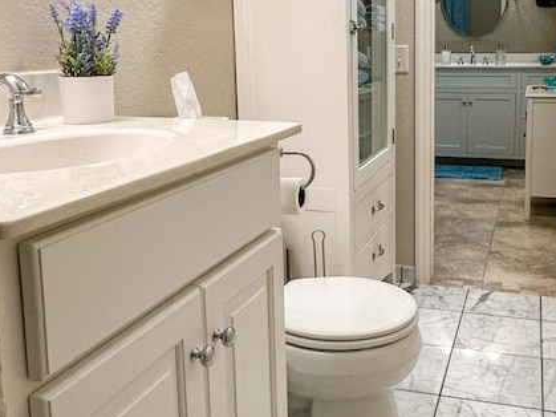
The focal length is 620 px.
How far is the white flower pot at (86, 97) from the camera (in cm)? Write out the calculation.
Endpoints: (60, 100), (115, 100)
Real size ≈ 10.9 cm
Size in pixels = 115 - 60 = 55 px
Depth = focal length · real size / size in pixels = 620 · 10.9 / 55 = 122.9 cm
